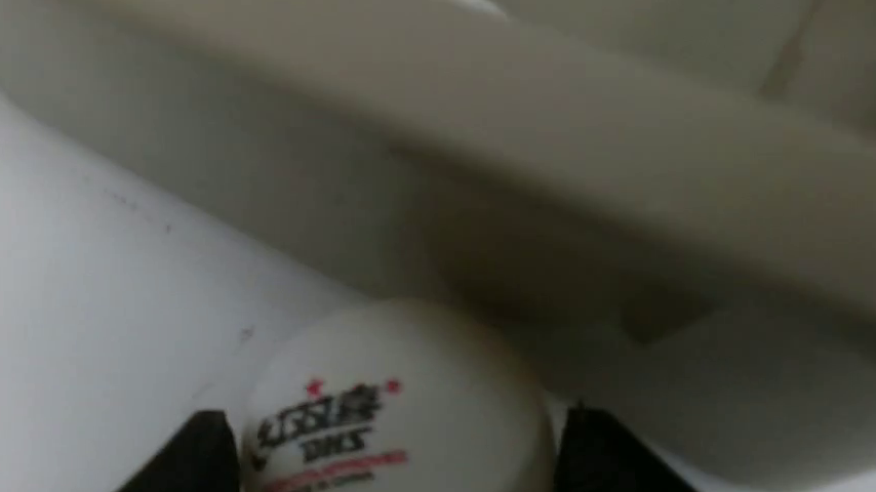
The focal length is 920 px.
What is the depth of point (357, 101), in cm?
6.8
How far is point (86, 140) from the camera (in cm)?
17.1
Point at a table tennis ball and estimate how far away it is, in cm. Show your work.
Position in the image: (397, 452)
Opposite edges: (242, 452), (553, 452)
Span in the image = 553 - 242 = 311 px
Physical span ~ 3.5 cm
Distance = focal length * physical span / span in the image = 920 * 3.5 / 311 = 10.4 cm
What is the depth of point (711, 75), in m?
0.184
